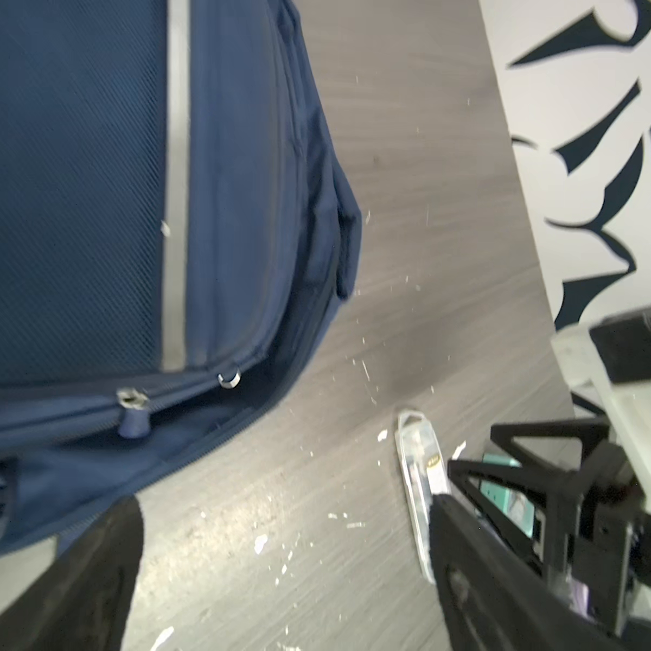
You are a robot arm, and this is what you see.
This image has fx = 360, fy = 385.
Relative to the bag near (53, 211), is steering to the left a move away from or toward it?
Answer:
Toward
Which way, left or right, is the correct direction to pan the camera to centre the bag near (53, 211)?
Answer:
Left
